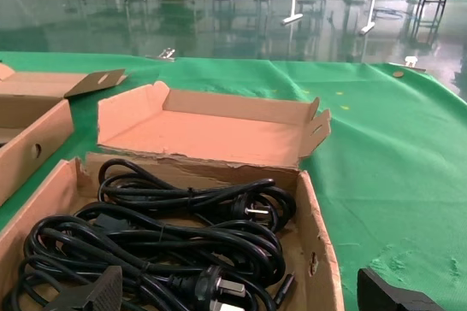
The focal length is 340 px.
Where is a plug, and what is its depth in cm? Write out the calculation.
Position in the image: (203, 289)
Opposite edges: (173, 289), (245, 293)
Size in pixels = sqrt((245 - 173)**2 + (293 - 289)**2) = 72 px
Real size ~ 5.3 cm
Distance = focal length * real size / size in pixels = 340 * 5.3 / 72 = 25.0 cm
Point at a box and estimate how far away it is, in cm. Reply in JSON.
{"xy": [19, 109], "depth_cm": 47.5}
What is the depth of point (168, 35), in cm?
365.1
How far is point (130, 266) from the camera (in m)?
0.254
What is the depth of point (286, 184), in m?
0.325
